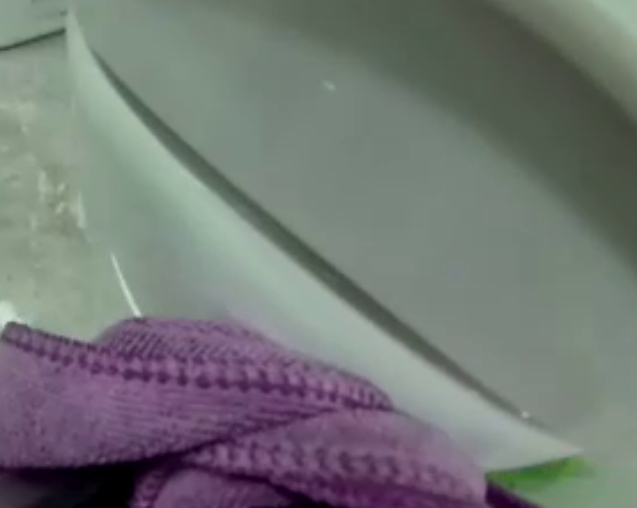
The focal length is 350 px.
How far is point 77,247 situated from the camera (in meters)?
0.449

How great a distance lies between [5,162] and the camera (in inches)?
18.16

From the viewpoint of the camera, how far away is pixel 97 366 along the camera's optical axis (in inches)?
2.81

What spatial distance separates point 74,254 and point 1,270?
0.399 feet

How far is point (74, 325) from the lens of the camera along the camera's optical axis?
391 mm

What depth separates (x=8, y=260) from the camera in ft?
1.252

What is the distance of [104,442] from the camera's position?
0.064 meters

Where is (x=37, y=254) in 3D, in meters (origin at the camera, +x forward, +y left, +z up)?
(0.412, 0.414, 0.007)

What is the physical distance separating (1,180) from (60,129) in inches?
6.84

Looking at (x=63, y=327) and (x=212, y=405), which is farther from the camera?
(x=63, y=327)

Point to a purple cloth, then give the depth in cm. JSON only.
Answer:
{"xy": [221, 412], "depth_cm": 7.4}

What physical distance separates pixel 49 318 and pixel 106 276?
0.355ft

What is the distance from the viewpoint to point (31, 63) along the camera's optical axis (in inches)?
24.66

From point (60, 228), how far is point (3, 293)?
0.144 m

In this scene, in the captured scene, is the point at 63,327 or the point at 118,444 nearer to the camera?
the point at 118,444

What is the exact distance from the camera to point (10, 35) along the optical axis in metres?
0.616

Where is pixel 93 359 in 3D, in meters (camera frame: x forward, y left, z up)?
(0.072, 0.054, -0.027)
